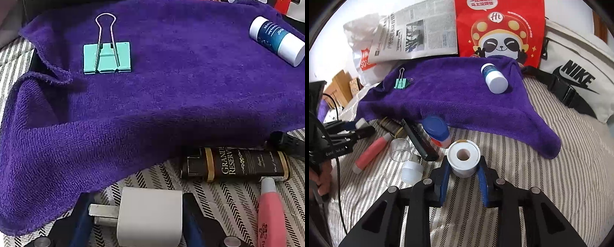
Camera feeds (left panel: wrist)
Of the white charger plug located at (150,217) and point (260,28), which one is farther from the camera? point (260,28)
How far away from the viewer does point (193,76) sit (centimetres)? 19.7 centimetres
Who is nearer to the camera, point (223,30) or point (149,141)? point (149,141)
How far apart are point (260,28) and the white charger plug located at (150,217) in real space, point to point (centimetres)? 26.8 centimetres
